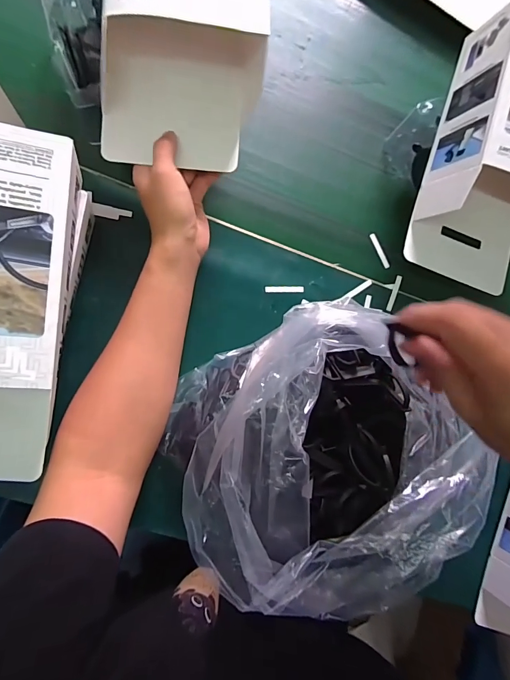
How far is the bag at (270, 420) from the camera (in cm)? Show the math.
Endpoints: (217, 354), (409, 599)
Physical span ≈ 27.8 cm
Span in the image = √((409 − 217)² + (599 − 354)²) = 311 px
Focal length ≈ 380 px
Depth = focal length × physical span / span in the image = 380 × 27.8 / 311 = 34.0 cm
